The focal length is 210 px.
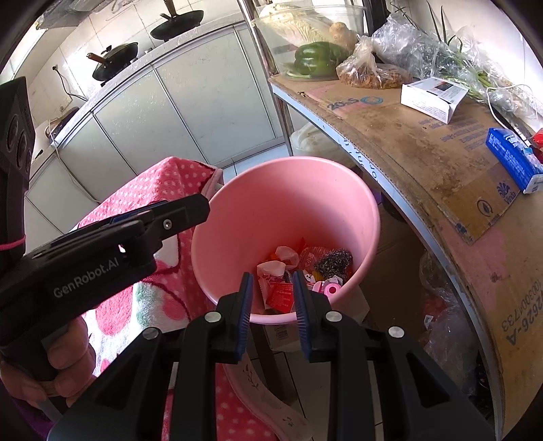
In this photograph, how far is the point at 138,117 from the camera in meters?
0.76

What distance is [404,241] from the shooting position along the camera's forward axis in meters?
0.47

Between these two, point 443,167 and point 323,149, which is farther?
point 323,149

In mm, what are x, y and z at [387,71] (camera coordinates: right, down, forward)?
(179, -238, 222)

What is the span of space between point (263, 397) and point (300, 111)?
1.533ft

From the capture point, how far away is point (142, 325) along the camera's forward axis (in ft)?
0.49

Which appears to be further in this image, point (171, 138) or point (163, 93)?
point (171, 138)

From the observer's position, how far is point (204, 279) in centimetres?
21.8

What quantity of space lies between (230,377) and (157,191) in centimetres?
26.6

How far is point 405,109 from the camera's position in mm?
186

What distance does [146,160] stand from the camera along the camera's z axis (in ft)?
3.10

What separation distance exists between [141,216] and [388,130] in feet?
0.71

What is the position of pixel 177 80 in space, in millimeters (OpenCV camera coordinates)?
(-428, -647, 704)

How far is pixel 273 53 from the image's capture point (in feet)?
1.29

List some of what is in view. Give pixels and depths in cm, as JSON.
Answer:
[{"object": "cardboard-lined shelf", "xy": [424, 152], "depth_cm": 14.2}]

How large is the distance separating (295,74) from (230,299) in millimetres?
434

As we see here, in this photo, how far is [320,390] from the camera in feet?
1.37

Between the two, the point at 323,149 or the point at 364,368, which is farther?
the point at 323,149
